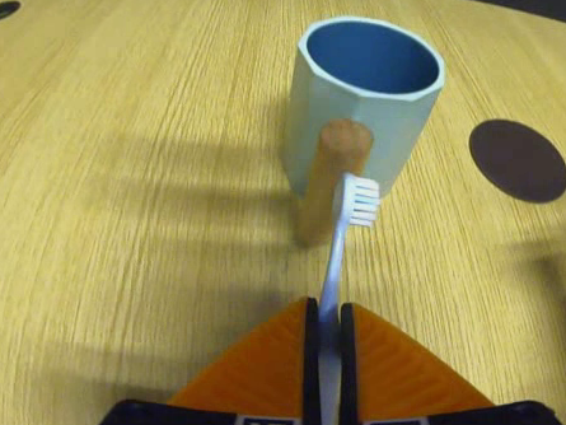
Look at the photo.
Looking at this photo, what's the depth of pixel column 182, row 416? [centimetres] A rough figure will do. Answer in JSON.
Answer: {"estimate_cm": 8}
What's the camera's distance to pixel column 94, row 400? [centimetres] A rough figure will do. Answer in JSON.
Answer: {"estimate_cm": 18}
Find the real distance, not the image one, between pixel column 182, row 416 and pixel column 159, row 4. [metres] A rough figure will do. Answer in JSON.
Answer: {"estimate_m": 0.43}
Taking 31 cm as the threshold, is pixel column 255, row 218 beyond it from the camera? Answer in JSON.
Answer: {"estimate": false}
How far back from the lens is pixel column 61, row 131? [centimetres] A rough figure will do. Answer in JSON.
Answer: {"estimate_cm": 27}
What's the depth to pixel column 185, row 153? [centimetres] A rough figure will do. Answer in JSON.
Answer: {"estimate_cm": 27}
